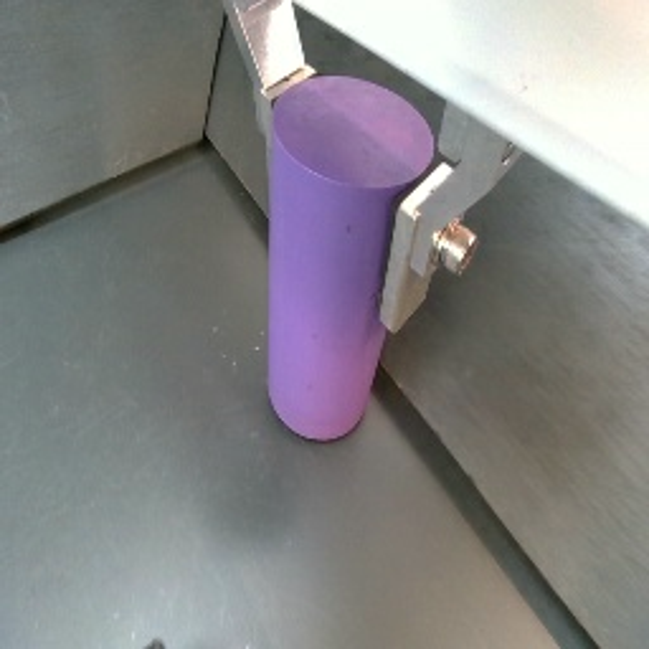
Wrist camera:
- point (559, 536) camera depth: 14.9 centimetres
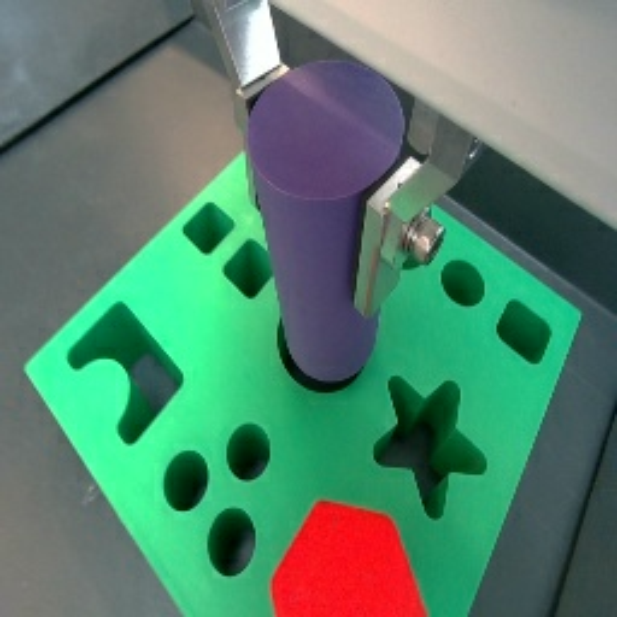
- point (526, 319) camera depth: 22.9 centimetres
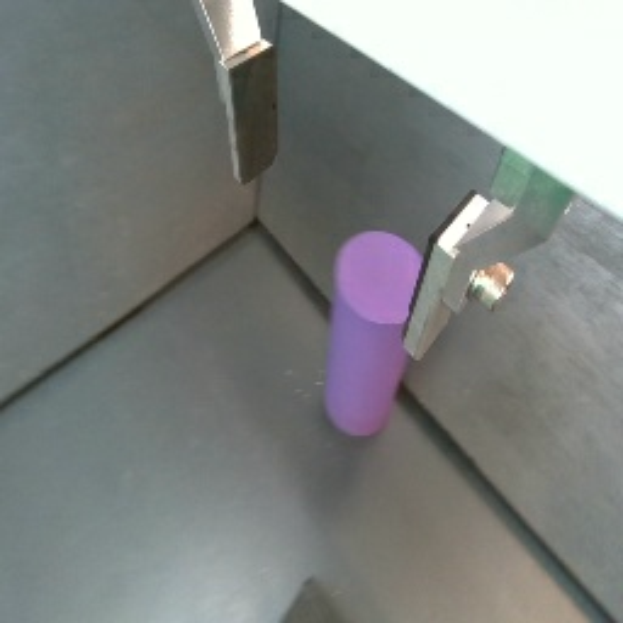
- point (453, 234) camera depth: 10.7 centimetres
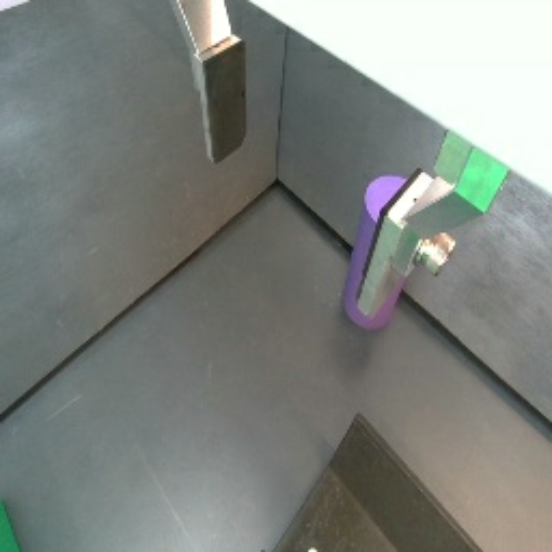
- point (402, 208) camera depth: 10.2 centimetres
